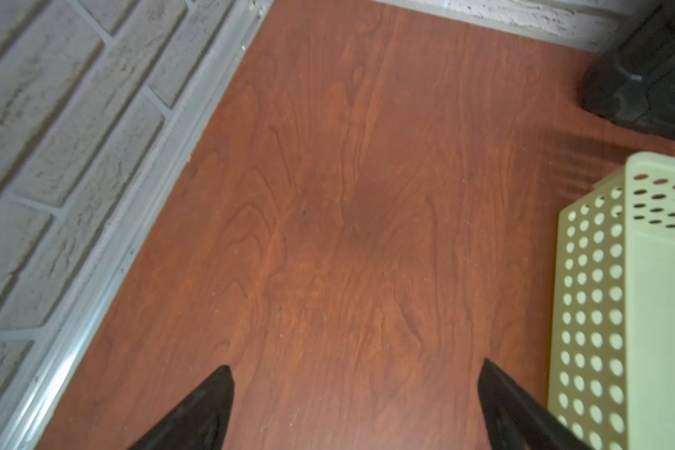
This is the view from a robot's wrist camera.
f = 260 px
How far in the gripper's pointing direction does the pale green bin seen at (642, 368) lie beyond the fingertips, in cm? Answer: 8.5 cm
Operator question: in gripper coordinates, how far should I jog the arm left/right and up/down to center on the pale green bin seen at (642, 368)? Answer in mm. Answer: right: 248 mm, down: 122 mm
